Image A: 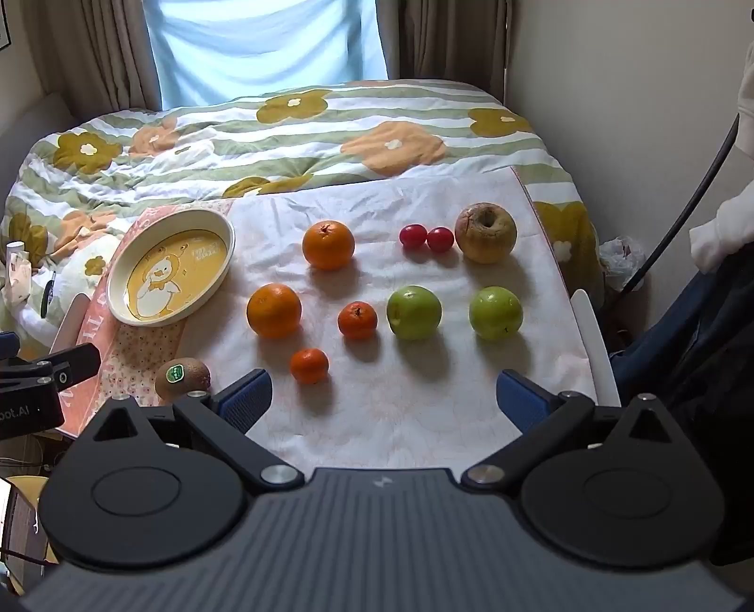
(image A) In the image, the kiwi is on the left.
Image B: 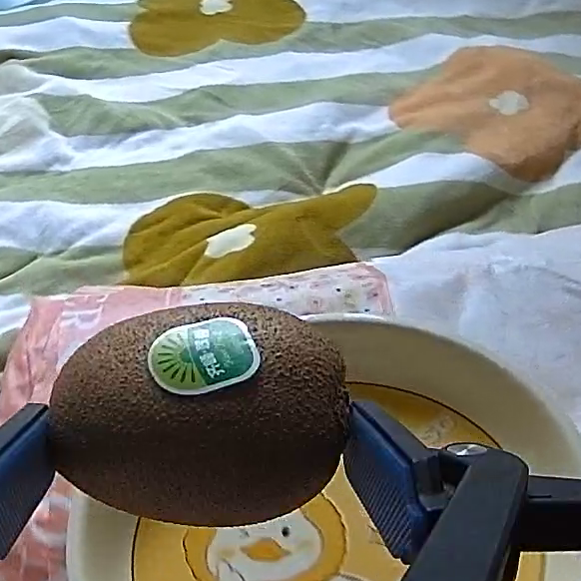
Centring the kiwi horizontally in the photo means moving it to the right.
